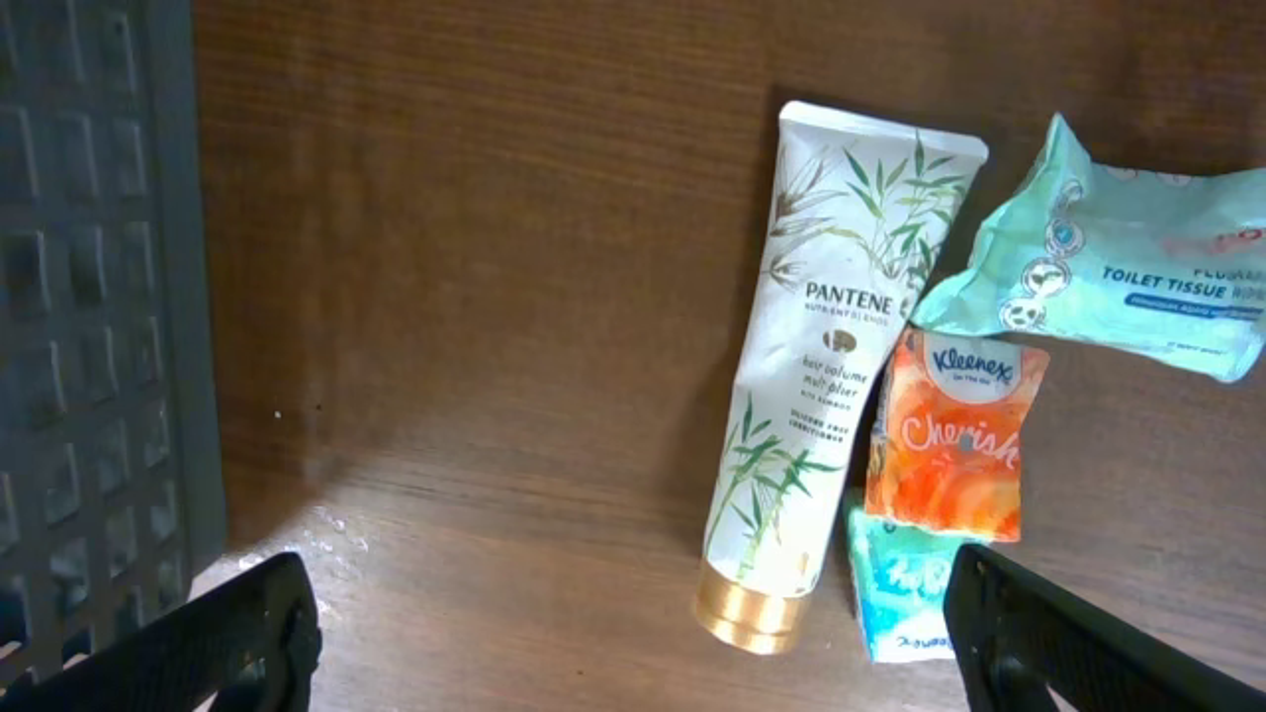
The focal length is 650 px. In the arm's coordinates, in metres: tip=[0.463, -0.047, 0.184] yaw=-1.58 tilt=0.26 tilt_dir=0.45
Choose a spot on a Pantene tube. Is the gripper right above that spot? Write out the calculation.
Pantene tube: at (873, 178)
Where the gripper would land: (685, 340)
Gap right in the picture: about 0.068 m
Gap up in the picture: about 0.067 m
Picture right, in the arm's axes = (cos(yaw), sin(yaw)) = (cos(-1.58), sin(-1.58)) = (-0.009, -1.000)
Picture up, in the arm's axes = (-sin(yaw), cos(yaw)) = (1.000, -0.009)
Move = gap right * picture right + gap up * picture up = 0.068 * (-0.009, -1.000) + 0.067 * (1.000, -0.009) = (0.066, -0.069) m
Goal = tip + move = (0.463, -0.047) + (0.066, -0.069) = (0.529, -0.116) m
Distance to move = sqrt(0.066^2 + (-0.069)^2) = 0.095 m
Lined up (within 0.02 m)? 0.095 >= 0.02, so no
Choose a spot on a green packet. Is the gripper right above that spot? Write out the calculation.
Green packet: at (1118, 256)
Where the gripper would land: (685, 340)
Gap right in the picture: about 0.144 m
Gap up in the picture: about 0.041 m
Picture right, in the arm's axes = (cos(yaw), sin(yaw)) = (cos(-1.58), sin(-1.58)) = (-0.009, -1.000)
Picture up, in the arm's axes = (-sin(yaw), cos(yaw)) = (1.000, -0.009)
Move = gap right * picture right + gap up * picture up = 0.144 * (-0.009, -1.000) + 0.041 * (1.000, -0.009) = (0.040, -0.144) m
Goal = tip + move = (0.463, -0.047) + (0.040, -0.144) = (0.503, -0.191) m
Distance to move = sqrt(0.040^2 + (-0.144)^2) = 0.149 m
Lined up (within 0.02 m)? 0.149 >= 0.02, so no
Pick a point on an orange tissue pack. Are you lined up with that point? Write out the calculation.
Orange tissue pack: at (960, 388)
Where the gripper would land: (685, 340)
Gap right in the picture: about 0.104 m
Gap up in the picture: about -0.009 m
Picture right, in the arm's axes = (cos(yaw), sin(yaw)) = (cos(-1.58), sin(-1.58)) = (-0.009, -1.000)
Picture up, in the arm's axes = (-sin(yaw), cos(yaw)) = (1.000, -0.009)
Move = gap right * picture right + gap up * picture up = 0.104 * (-0.009, -1.000) + (-0.009) * (1.000, -0.009) = (-0.010, -0.104) m
Goal = tip + move = (0.463, -0.047) + (-0.010, -0.104) = (0.453, -0.151) m
Distance to move = sqrt((-0.010)^2 + (-0.104)^2) = 0.104 m
Lined up (within 0.02 m)? 0.104 >= 0.02, so no
